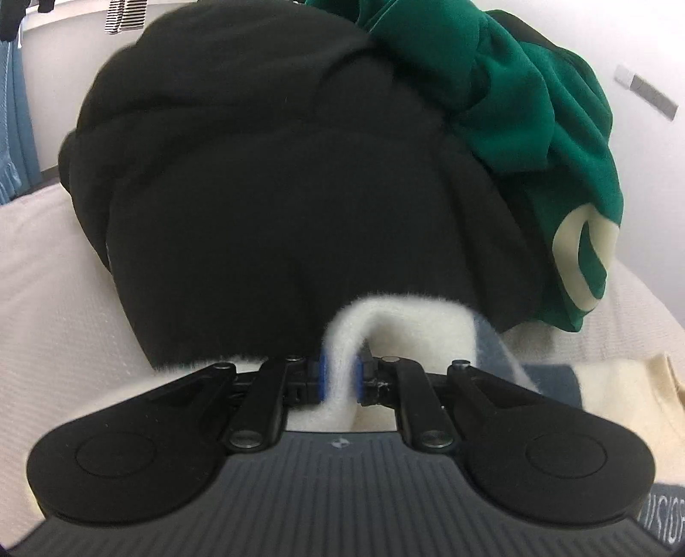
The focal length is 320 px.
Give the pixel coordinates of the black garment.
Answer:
[273,205]

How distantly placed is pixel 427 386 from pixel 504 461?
0.038 m

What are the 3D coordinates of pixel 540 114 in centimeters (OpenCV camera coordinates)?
(12.8, -10.2, 15.4)

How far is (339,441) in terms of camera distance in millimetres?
61

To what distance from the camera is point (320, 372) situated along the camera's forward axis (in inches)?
4.17

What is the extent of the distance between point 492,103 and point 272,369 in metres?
0.200

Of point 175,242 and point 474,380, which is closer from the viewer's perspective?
point 474,380

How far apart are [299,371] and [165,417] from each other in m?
0.051

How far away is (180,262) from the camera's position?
0.147 meters

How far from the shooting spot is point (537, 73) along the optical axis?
0.138m

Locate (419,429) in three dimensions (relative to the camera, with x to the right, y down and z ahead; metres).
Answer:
(0.018, 0.035, 0.064)

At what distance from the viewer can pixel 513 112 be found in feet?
0.541

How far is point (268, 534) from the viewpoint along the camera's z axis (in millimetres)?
37

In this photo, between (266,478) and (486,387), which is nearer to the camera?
(266,478)

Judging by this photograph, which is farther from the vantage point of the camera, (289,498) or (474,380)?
(474,380)

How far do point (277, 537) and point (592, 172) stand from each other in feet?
0.789

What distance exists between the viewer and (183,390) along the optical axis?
0.082 m

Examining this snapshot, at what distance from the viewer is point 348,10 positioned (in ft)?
0.744
